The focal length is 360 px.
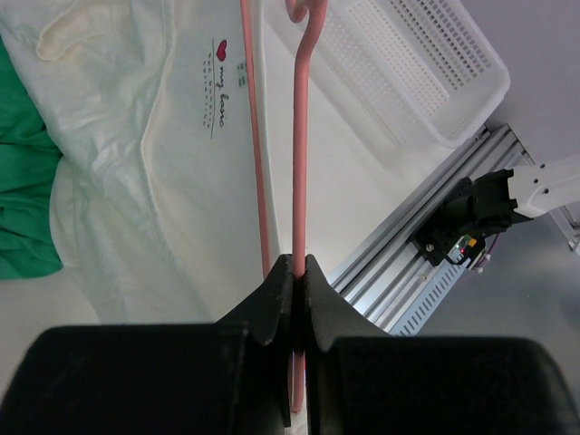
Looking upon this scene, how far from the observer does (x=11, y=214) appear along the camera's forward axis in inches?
14.18

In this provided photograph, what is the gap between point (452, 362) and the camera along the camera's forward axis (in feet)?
0.102

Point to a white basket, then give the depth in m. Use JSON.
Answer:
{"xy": [408, 54], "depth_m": 0.704}

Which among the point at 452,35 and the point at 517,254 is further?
the point at 517,254

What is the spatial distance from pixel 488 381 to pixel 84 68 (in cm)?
42.8

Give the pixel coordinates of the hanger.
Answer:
(300, 164)

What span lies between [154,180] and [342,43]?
16.40 inches

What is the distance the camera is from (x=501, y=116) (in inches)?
30.73

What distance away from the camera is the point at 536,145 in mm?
765

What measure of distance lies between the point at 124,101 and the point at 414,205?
0.482 m

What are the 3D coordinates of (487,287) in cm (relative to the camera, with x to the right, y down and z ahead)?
(35.6, 12.9, 64.9)

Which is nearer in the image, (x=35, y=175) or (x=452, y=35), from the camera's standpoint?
(x=35, y=175)

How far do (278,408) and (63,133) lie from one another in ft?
1.115

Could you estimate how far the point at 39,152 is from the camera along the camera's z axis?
373 millimetres

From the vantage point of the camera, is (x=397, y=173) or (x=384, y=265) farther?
(x=397, y=173)

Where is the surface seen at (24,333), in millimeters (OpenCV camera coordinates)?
(-282, 121, 364)

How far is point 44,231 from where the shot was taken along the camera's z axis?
372 millimetres

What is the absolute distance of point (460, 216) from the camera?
1.892 ft

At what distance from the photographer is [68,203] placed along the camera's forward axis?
1.185ft
